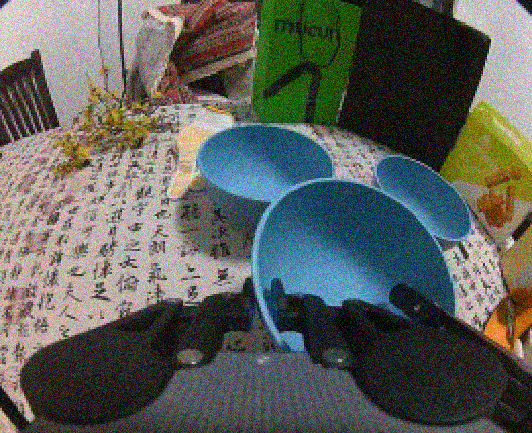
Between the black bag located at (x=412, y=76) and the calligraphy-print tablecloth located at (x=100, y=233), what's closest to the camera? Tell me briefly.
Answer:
The calligraphy-print tablecloth sits closer.
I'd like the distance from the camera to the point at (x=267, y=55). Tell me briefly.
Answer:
Its depth is about 0.373 m.
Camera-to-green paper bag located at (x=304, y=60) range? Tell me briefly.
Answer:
About 0.386 m.
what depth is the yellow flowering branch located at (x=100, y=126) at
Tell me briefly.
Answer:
Approximately 0.352 m.
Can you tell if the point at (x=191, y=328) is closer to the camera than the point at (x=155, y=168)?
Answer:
Yes
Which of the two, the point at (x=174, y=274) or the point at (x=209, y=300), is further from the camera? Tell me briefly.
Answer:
It would be the point at (x=174, y=274).
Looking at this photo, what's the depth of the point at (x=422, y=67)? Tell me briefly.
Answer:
Close to 0.331 m.
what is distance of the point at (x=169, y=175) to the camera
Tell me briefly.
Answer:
About 0.338 m from the camera.
